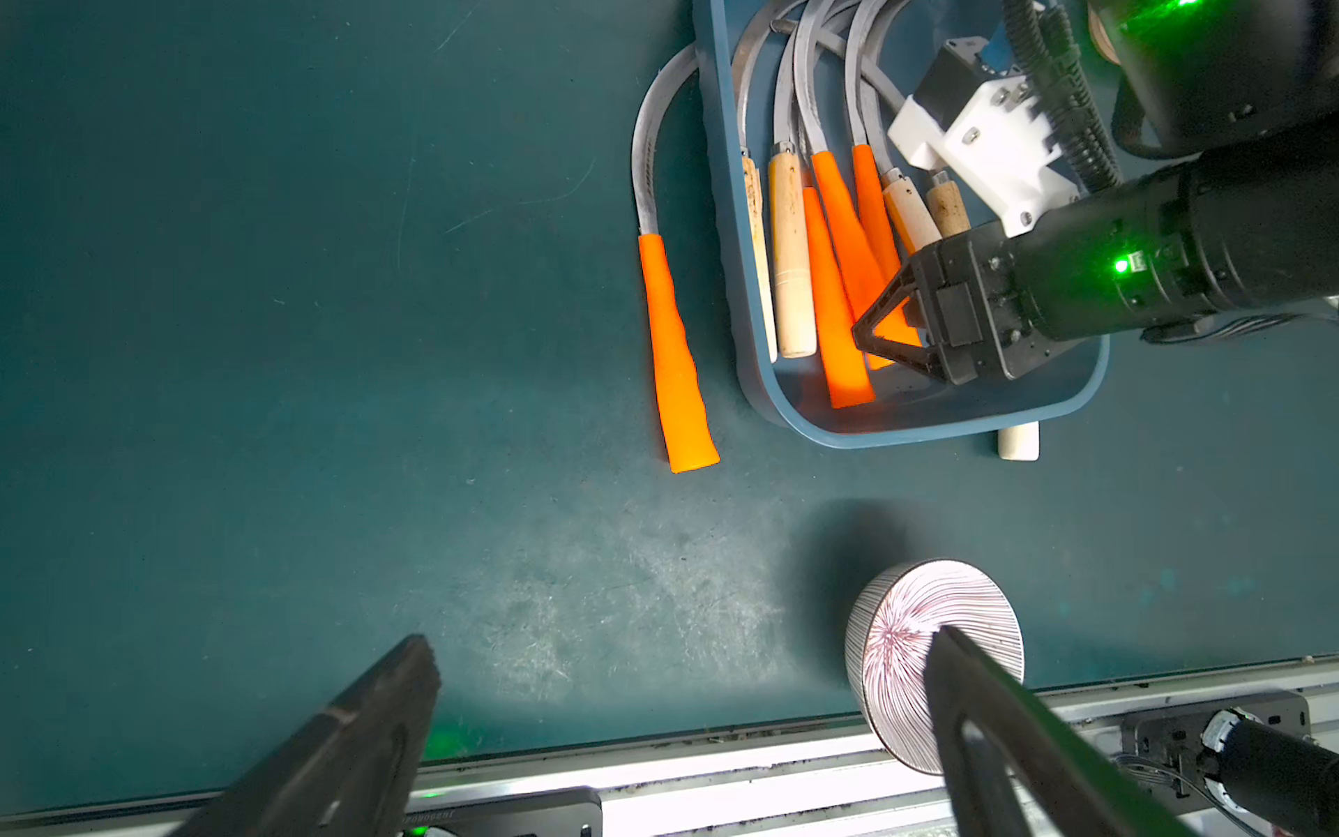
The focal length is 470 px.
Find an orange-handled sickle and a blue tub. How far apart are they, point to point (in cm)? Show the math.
Orange-handled sickle: at (690, 446), depth ~ 28.9 cm
Blue tub: at (1048, 390), depth ~ 30.5 cm
Difference in the image plane ~ 23.6 cm
Depth difference = 30.5 - 28.9 = 1.6 cm
Total distance = sqrt(difference in the image plane**2 + depth difference**2) = sqrt(23.6**2 + 1.6**2) = 23.7 cm
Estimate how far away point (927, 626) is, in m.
0.315
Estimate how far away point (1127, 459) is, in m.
0.385
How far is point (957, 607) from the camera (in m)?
0.302
